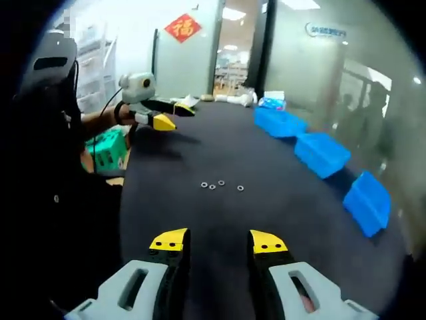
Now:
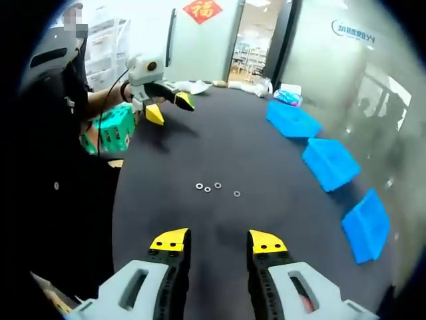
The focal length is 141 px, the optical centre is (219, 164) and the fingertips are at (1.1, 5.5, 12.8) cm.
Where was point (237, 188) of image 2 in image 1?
[240, 183]
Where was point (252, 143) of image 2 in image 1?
[246, 145]
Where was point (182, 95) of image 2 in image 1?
[180, 104]
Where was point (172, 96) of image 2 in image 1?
[170, 107]
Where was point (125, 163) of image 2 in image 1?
[127, 174]
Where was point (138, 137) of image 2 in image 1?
[138, 150]
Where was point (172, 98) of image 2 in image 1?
[171, 109]
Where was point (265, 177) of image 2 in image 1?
[263, 173]
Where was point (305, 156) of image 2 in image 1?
[296, 151]
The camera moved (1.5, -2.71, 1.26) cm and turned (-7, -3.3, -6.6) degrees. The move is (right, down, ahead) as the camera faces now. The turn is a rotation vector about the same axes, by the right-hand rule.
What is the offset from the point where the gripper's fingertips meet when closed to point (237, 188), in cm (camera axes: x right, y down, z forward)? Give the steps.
Same point in image 1: (240, 183)
Lens distortion: small
Without the rotation = (240, 183) rotated by (7, 3.3, 6.6) degrees = (247, 169)
Disparity in y = 169 - 188 = -19 px
Pixels from centre = 169 - 164 = 5 px
Depth = (focal length * move down - pixels from centre * move ahead) / disparity = (141 * (-2.71) - 5 * 1.26) / (-19) = (-382.11 - 6.3) / (-19) = -388.41 / (-19) = 20.4 cm
Right of the camera = (x - centre x) * depth / focal length = (237 - 219) * 20.4 / 141 = 2.6 cm
Down from the camera = (y - centre y) * depth / focal length = (188 - 164) * 20.4 / 141 = 3.5 cm
From the fingertips = (right, down, depth) - fingertips = (2.6, 3.5, 20.4) - (1.1, 5.5, 12.8) = (1.5, -2.0, 7.6) cm
Between the fingers? no
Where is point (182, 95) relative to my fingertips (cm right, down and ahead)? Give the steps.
Same point in image 1: (180, 104)
Lens distortion: too large to triangulate
Estimated depth ~ 26.1 cm
Right of the camera ~ -7.8 cm
Down from the camera ~ -14.4 cm
From the fingertips = (right, down, depth) - fingertips = (-7.8, -14.4, 26.1) - (1.1, 5.5, 12.8) = (-8.9, -19.9, 13.3) cm
Between the fingers? no
